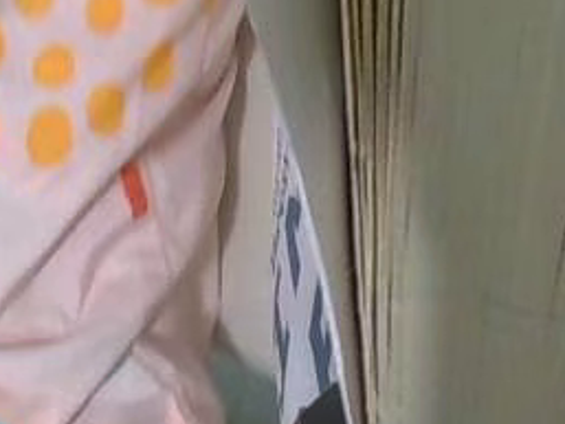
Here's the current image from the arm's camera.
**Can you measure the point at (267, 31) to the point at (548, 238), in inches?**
around 1.0 in

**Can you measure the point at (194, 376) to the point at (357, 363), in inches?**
around 10.4 in

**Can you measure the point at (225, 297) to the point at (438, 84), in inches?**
around 11.0 in

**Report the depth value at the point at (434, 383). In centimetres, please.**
around 6.1 cm

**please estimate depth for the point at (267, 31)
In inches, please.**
around 2.5 in

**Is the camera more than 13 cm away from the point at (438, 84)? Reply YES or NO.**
NO

